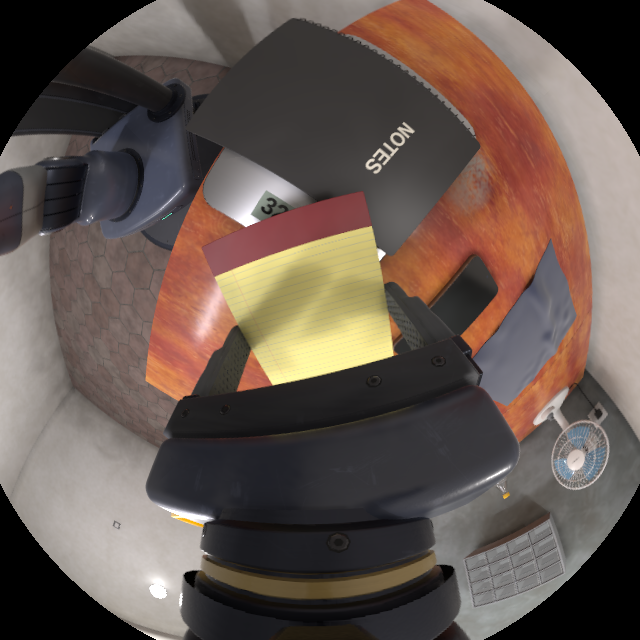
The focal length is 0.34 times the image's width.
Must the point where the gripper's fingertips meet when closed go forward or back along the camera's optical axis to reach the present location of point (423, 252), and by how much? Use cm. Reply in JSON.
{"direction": "forward", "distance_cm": 3.8}

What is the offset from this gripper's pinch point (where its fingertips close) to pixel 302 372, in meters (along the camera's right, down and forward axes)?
(-0.009, 0.046, 0.017)

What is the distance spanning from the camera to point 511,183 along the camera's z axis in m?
0.146

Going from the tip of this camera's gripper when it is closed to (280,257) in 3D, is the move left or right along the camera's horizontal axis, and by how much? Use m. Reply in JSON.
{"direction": "left", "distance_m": 0.019}

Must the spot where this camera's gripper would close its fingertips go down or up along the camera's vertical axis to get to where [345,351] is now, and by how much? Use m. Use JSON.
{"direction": "down", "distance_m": 0.027}

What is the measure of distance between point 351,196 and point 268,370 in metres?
0.141

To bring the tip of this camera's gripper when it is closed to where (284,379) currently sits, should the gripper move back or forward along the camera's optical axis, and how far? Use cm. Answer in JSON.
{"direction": "forward", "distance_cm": 2.0}

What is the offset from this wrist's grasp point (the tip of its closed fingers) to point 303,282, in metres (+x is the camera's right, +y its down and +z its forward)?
(-0.005, -0.021, -0.021)

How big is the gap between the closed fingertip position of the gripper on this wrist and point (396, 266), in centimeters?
10.6

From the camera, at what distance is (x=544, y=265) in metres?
0.193

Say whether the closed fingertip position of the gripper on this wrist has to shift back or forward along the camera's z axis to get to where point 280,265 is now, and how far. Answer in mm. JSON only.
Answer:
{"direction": "back", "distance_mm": 27}

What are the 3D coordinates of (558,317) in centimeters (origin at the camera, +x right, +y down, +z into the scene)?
(47.1, -0.5, 23.9)

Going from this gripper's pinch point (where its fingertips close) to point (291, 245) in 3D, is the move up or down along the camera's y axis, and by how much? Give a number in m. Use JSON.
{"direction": "up", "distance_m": 0.041}

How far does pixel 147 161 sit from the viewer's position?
0.778 ft

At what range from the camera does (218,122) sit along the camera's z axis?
0.105 m

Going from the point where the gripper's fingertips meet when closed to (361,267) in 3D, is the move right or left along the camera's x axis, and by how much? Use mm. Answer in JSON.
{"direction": "right", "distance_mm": 31}

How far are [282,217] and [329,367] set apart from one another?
116 millimetres

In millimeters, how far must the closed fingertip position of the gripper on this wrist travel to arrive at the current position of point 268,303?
34

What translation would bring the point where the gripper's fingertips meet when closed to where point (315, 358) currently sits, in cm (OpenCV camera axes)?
(0.2, 3.3, 1.0)

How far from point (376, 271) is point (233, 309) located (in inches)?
3.92
